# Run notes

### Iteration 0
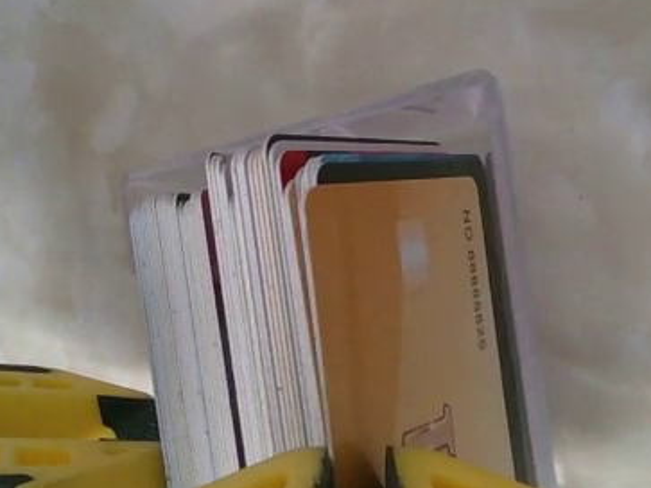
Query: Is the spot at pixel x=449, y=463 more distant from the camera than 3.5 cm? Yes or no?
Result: yes

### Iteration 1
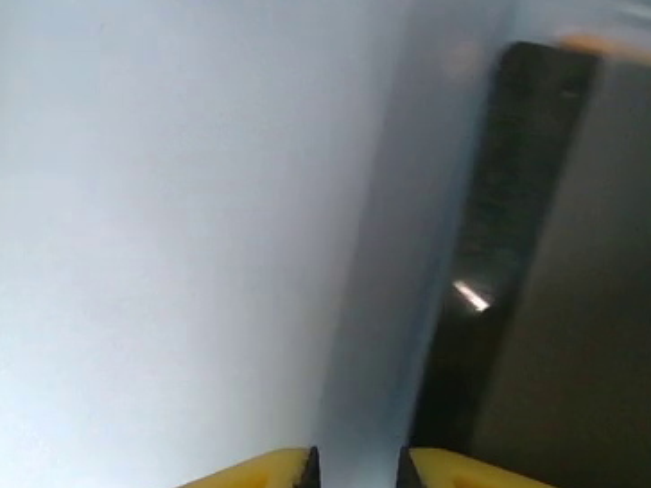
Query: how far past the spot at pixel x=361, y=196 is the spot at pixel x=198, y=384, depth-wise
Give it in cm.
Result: 2.1

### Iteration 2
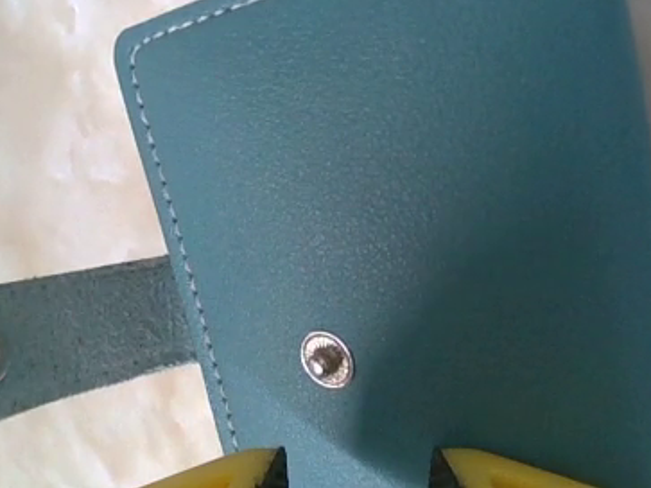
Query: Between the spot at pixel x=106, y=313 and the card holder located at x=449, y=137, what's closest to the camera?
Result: card holder located at x=449, y=137
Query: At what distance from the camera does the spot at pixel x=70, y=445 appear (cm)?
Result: 19.0
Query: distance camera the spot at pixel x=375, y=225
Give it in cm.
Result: 8.8

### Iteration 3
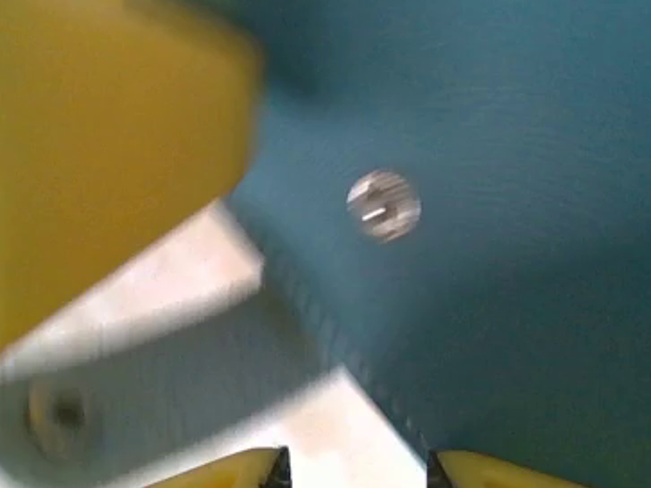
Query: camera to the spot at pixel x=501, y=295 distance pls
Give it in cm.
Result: 8.1
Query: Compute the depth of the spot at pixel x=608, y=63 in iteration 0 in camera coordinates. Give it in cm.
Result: 15.1
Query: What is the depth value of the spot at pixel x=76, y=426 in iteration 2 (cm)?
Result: 18.7
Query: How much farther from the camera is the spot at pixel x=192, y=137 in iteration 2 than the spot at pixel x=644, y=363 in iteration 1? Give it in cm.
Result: 2.4
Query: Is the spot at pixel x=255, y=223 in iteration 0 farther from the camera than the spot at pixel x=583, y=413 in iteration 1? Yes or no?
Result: yes
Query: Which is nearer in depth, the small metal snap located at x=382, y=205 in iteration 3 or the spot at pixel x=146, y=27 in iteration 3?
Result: spot at pixel x=146, y=27 in iteration 3
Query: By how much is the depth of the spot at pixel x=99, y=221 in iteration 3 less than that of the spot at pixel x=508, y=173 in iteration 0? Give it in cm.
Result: 10.1
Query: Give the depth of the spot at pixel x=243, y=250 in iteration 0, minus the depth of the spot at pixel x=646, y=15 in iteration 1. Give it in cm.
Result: 4.8
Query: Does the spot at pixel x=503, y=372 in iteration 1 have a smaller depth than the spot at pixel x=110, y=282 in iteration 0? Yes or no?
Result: yes
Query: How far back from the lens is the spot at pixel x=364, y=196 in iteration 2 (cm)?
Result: 8.8
